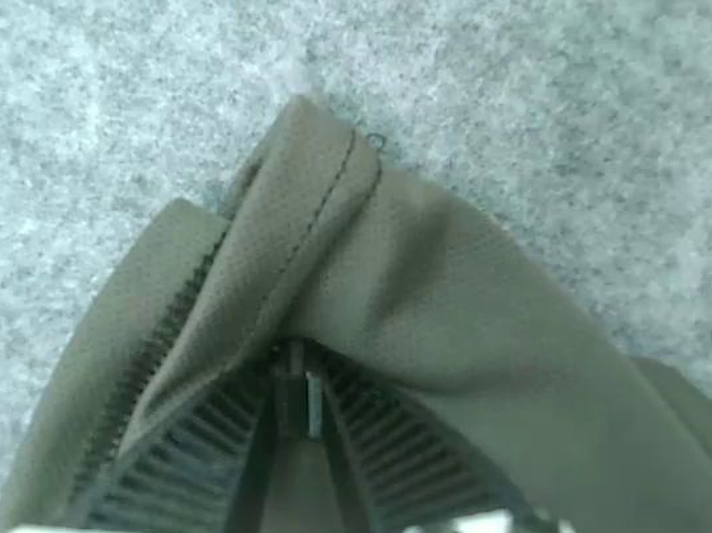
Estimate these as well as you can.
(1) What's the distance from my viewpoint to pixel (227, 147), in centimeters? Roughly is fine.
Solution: 13 centimeters
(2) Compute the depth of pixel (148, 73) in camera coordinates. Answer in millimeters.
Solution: 129 millimeters
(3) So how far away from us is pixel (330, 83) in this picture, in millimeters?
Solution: 134 millimeters
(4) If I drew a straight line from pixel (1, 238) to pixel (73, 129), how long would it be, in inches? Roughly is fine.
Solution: 1 inch
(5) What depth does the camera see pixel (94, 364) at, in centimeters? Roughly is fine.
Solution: 12 centimeters
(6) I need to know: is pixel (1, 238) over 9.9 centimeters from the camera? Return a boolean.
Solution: true
